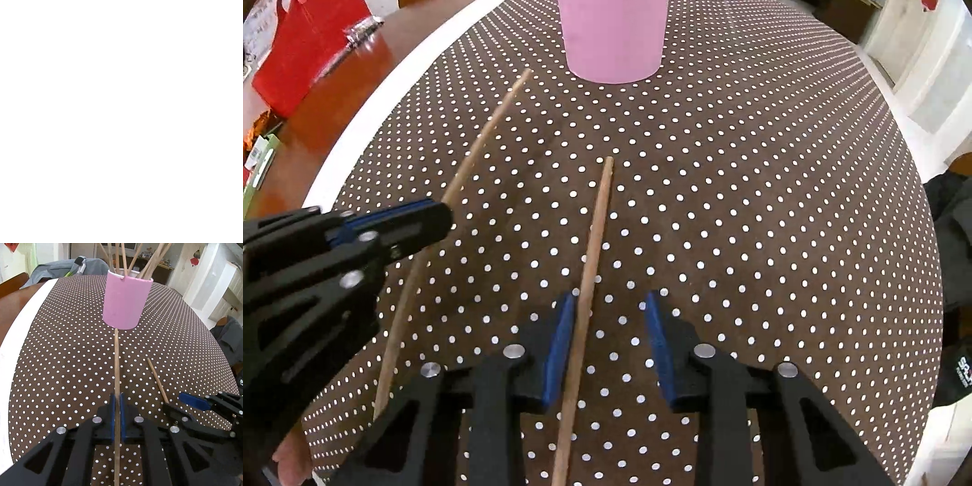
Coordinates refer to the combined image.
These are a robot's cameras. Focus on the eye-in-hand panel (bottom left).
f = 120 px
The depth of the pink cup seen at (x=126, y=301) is 166 millimeters.
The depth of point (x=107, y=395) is 150 millimeters.
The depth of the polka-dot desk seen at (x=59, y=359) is 162 millimeters.
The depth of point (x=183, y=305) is 396 millimeters.
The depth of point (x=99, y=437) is 63 millimeters.
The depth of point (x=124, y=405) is 96 millimeters.
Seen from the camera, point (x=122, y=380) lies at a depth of 166 millimeters.
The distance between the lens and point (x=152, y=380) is 176 millimeters.
